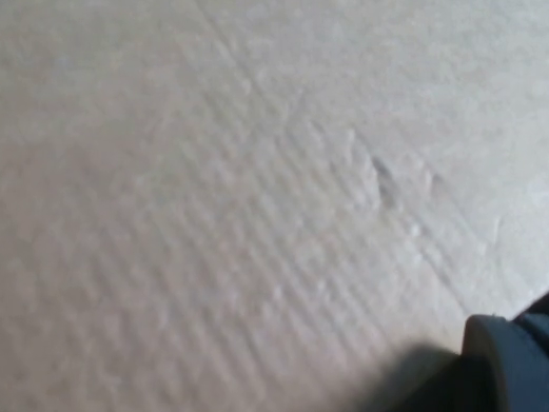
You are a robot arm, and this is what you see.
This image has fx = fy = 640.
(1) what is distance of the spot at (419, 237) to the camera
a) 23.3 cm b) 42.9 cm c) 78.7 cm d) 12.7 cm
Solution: d
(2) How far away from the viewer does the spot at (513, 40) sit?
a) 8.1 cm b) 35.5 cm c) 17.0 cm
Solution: c
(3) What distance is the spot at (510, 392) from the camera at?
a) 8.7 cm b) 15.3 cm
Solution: a
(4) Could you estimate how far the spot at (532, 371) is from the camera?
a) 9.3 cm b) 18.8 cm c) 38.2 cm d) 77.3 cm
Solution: a
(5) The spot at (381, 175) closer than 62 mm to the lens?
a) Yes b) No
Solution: b
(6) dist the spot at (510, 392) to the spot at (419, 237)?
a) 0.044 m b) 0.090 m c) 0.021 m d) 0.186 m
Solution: a
